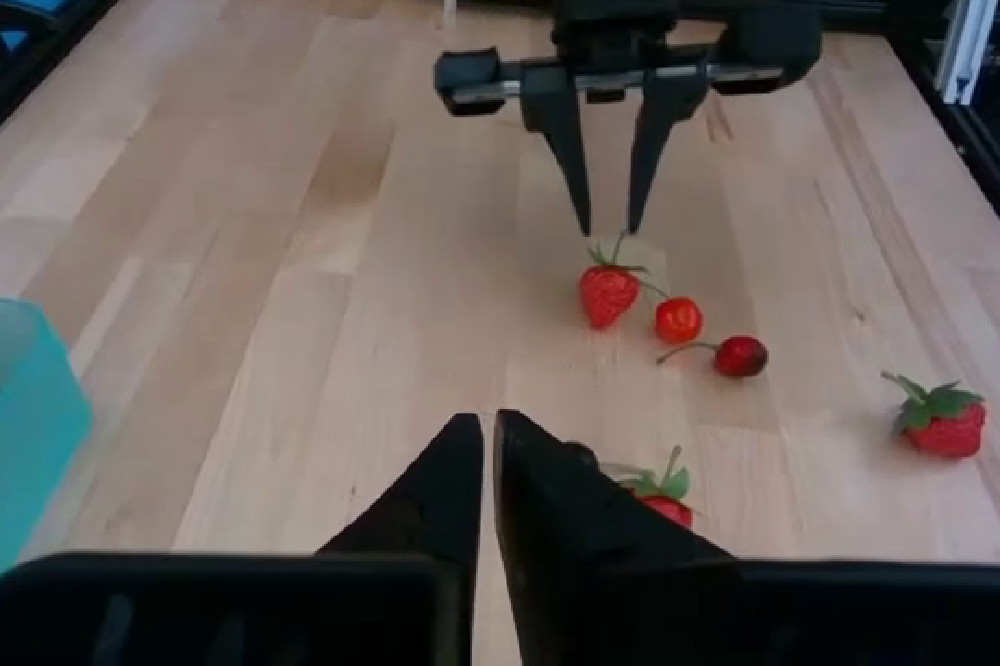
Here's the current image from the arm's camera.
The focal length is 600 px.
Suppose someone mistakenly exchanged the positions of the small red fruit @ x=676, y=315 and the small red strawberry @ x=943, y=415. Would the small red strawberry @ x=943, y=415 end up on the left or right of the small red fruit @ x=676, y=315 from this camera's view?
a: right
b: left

b

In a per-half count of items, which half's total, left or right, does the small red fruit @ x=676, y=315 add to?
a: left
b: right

b

